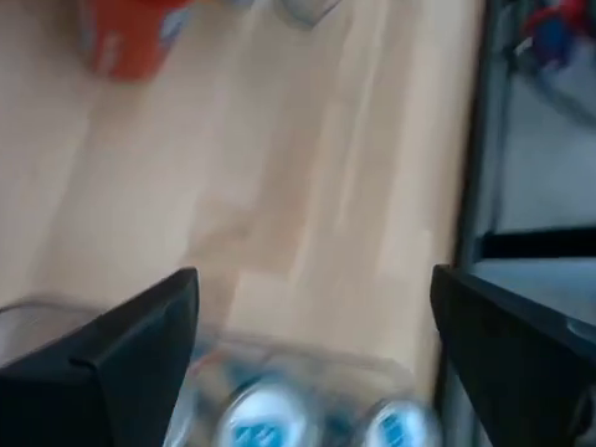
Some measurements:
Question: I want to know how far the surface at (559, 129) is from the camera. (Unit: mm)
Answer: 2298 mm

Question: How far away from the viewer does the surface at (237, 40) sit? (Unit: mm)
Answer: 352 mm

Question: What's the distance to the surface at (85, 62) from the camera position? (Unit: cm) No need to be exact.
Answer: 29 cm

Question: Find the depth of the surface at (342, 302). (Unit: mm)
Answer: 378 mm

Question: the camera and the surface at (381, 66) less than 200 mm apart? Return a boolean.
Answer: False

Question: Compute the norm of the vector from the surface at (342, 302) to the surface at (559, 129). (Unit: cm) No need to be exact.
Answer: 246 cm

